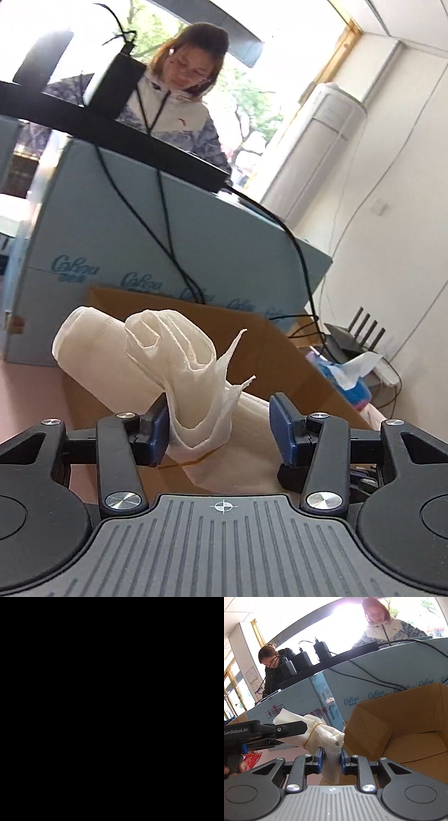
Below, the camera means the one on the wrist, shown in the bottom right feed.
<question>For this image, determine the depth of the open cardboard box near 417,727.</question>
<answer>0.352 meters</answer>
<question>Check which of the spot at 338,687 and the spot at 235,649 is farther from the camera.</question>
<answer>the spot at 235,649</answer>
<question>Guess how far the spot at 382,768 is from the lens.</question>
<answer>0.076 meters</answer>
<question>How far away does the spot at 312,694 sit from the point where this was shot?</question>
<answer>0.461 meters</answer>
